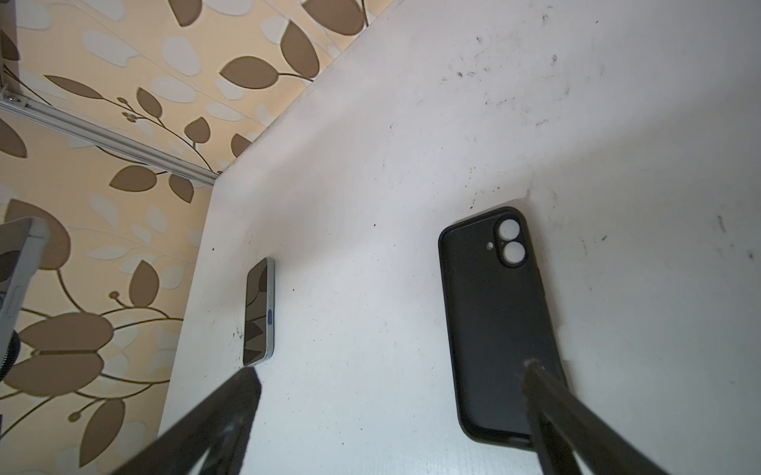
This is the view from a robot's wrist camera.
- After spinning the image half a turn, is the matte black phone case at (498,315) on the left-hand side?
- yes
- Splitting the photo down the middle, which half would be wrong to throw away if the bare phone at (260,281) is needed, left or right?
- left
